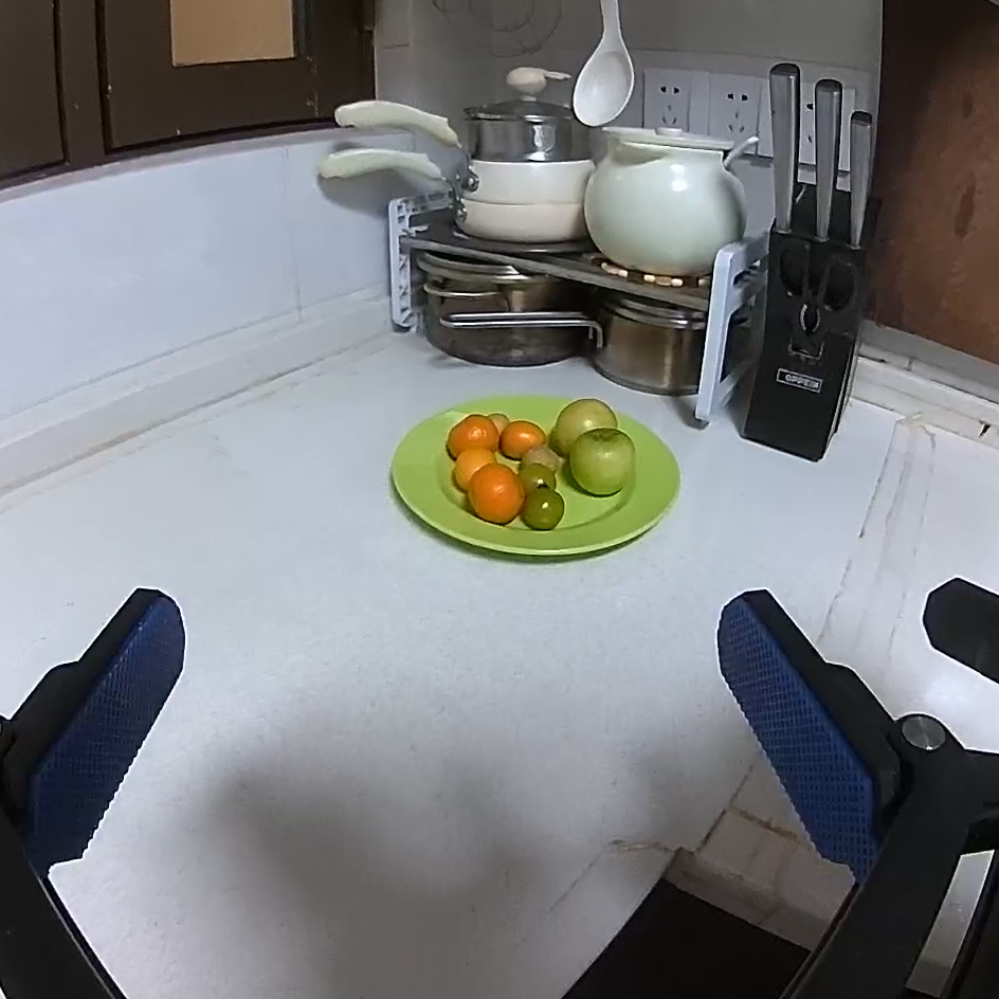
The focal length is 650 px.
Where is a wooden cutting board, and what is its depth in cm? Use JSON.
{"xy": [978, 151], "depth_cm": 43.2}
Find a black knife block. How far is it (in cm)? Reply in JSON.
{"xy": [814, 295], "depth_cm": 46.3}
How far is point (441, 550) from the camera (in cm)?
43.3
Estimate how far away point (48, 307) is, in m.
0.488
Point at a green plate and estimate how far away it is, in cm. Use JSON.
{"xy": [596, 524], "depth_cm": 43.3}
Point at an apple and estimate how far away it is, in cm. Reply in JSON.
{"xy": [602, 457], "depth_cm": 45.8}
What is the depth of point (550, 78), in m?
0.632
